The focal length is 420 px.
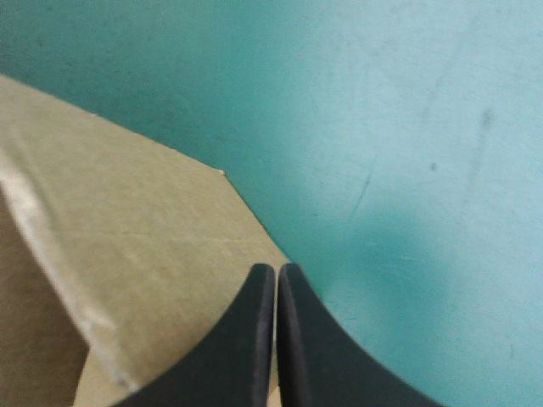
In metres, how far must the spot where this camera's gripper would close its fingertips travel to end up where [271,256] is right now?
0.105

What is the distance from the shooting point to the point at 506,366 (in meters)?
0.221

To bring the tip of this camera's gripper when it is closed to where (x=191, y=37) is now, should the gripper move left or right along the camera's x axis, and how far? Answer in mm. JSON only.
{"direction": "left", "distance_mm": 54}

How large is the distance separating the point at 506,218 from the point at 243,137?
0.157 metres

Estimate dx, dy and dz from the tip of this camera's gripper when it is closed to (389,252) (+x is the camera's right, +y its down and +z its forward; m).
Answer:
(0.067, 0.007, 0.119)

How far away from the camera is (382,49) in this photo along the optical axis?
0.807ft

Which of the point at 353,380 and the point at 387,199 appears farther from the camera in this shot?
the point at 387,199

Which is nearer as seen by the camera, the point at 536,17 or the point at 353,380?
the point at 353,380

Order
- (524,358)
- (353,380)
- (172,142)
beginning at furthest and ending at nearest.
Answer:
(172,142) → (524,358) → (353,380)

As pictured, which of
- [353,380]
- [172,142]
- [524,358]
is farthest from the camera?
[172,142]

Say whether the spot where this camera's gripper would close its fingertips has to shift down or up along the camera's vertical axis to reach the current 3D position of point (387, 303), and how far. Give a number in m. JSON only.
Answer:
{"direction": "down", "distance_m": 0.036}

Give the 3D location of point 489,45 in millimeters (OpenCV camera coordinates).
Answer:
(120, -76, 231)

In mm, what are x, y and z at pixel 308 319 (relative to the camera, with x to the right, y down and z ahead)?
(8, 28, 88)

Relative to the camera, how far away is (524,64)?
0.226 m

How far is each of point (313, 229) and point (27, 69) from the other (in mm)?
244

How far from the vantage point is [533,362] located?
218 millimetres

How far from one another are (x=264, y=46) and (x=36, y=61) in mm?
177

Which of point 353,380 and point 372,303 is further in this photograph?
point 372,303

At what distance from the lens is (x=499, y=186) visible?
0.228 metres

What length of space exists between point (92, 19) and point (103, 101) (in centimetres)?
6.0

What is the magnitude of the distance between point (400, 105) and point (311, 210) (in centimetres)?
8.0

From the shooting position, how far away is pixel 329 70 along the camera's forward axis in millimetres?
254

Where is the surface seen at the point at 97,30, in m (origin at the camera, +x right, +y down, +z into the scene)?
(-0.122, -0.108, 0.300)

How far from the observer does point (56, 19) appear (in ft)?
1.014

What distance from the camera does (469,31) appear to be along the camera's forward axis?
234 millimetres

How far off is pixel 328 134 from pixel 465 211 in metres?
0.087

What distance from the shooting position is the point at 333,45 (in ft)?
0.832
